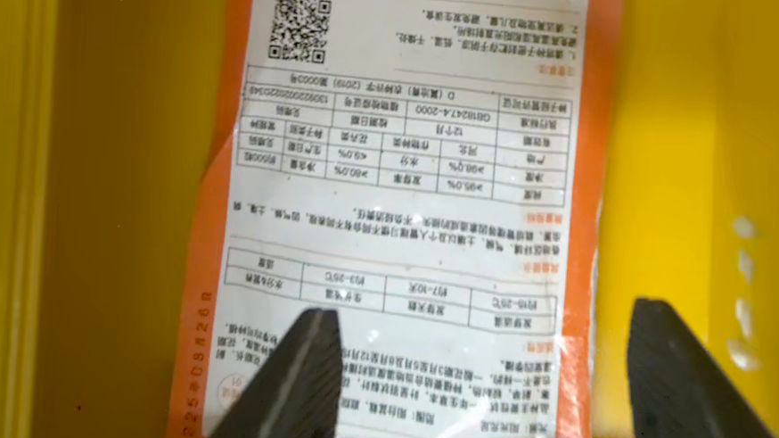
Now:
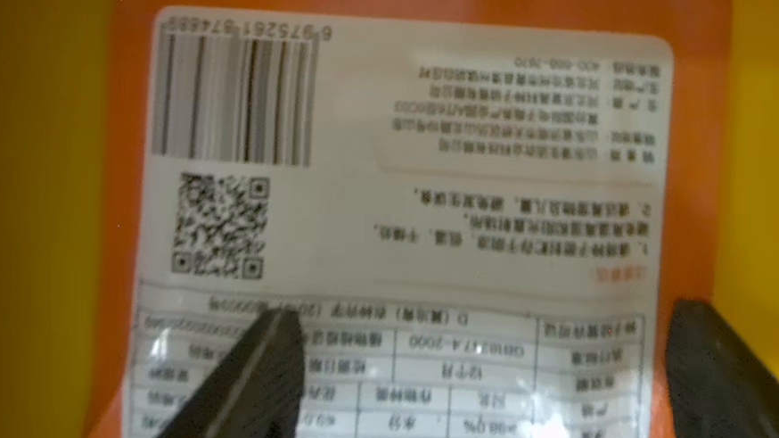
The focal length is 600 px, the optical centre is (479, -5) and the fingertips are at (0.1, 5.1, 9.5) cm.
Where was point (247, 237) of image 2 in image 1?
[316, 37]
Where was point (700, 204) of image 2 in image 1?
[611, 25]
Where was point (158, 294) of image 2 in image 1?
[258, 72]
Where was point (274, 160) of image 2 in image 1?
out of view
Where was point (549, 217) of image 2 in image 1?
[509, 29]
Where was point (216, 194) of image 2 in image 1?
[297, 9]
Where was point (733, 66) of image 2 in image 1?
out of view
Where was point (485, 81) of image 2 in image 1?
out of view
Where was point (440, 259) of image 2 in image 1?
[438, 55]
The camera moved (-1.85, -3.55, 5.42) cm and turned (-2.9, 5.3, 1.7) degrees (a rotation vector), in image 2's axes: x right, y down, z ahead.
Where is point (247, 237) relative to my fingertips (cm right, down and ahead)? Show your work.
In image 1: (316, 37)
Lens distortion: small
Without the rotation = (316, 37) rotated by (2.9, -5.3, -1.7) degrees = (256, 13)
Parallax in y = 13 − 237 = -224 px
Pixels from centre = 13 − (-5) = 18 px
Depth = (focal length × move down − pixels from centre × move ahead) ÷ parallax = (600 × (-3.55) − 18 × 5.42) ÷ (-224) = (-2130 − 97.56) ÷ (-224) = -2227.56 ÷ (-224) = 9.9 cm
Right of the camera ≈ -3.8 cm
Down from the camera ≈ 3.7 cm
From the fingertips = (right, down, depth) − fingertips = (-3.8, 3.7, 9.9) − (0.1, 5.1, 9.5) = (-3.9, -1.4, 0.4) cm
Between the fingers? maybe
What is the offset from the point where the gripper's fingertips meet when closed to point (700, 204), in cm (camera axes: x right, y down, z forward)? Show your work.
In image 1: (611, 25)
Lens distortion: small
Without the rotation = (611, 25) rotated by (2.9, -5.3, -1.7) degrees = (554, -9)
Parallax in y = -9 − 204 = -213 px
Pixels from centre = -9 − (-5) = -4 px
Depth = (focal length × move down − pixels from centre × move ahead) ÷ parallax = (600 × (-3.55) − (-4) × 5.42) ÷ (-213) = (-2130 − (-21.68)) ÷ (-213) = -2108.32 ÷ (-213) = 9.9 cm
Right of the camera ≈ 3.7 cm
Down from the camera ≈ 3.2 cm
From the fingertips = (right, down, depth) − fingertips = (3.7, 3.2, 9.9) − (0.1, 5.1, 9.5) = (3.6, -1.9, 0.4) cm
Between the fingers? maybe
